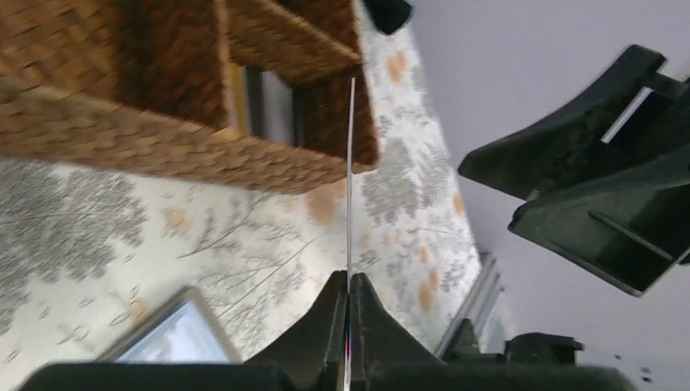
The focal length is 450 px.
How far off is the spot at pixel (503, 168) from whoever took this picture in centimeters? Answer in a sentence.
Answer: I'd say 23.9 cm.
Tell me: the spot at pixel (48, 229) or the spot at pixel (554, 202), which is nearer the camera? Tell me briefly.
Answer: Going with the spot at pixel (554, 202).
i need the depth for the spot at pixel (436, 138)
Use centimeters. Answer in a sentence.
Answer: That's 70.4 cm.
